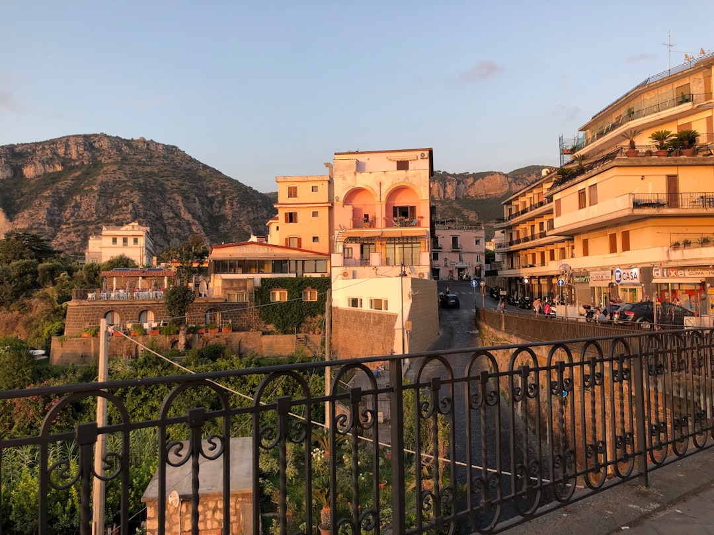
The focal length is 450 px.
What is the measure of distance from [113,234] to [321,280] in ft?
152

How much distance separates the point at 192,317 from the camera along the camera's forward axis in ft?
108

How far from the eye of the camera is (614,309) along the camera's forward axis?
63.0 feet

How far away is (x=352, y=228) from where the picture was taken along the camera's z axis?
116 feet

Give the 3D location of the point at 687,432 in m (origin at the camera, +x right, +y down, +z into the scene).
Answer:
(3.15, 1.58, 4.25)

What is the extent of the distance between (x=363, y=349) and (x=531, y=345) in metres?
24.5

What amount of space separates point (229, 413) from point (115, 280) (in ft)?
130

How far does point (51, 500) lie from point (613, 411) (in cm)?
1251

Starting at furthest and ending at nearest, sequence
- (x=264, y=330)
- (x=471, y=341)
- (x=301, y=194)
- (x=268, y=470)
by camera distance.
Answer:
(x=301, y=194) → (x=264, y=330) → (x=471, y=341) → (x=268, y=470)

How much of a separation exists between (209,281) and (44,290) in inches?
598

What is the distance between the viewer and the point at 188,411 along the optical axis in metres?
1.94

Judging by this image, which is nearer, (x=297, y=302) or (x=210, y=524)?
(x=210, y=524)

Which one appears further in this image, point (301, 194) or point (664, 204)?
point (301, 194)

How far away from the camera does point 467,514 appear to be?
111 inches

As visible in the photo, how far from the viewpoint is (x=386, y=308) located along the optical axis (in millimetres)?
25016

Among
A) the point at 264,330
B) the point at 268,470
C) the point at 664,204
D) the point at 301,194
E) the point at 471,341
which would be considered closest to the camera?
the point at 268,470

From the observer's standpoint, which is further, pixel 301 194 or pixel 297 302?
pixel 301 194

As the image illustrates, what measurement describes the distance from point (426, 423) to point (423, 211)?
932 inches

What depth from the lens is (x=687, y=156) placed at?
936 inches

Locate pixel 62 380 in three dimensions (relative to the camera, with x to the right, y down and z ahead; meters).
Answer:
(-17.19, 6.58, 26.03)

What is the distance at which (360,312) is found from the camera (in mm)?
27969

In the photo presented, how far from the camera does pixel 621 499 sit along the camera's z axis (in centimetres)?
342

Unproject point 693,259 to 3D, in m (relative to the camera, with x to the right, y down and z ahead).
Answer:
(15.69, -0.35, 20.81)
